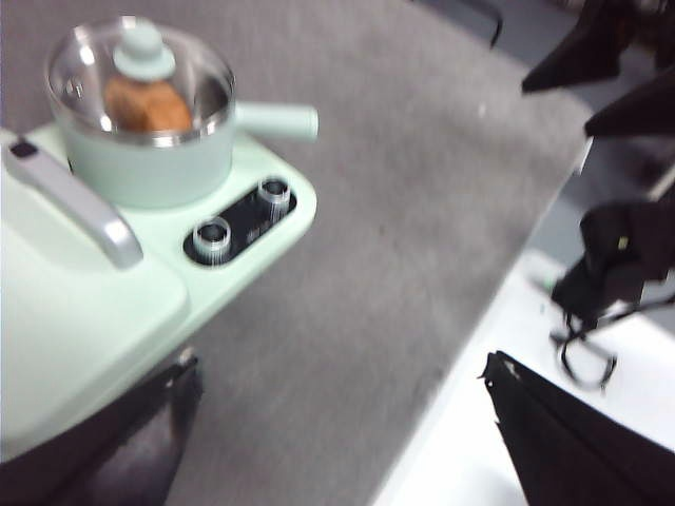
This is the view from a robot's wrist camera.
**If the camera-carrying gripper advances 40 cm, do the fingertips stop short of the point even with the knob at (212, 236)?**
no

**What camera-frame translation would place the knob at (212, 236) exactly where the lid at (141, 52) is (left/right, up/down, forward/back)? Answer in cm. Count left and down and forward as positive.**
[+4.5, -14.9, -4.2]

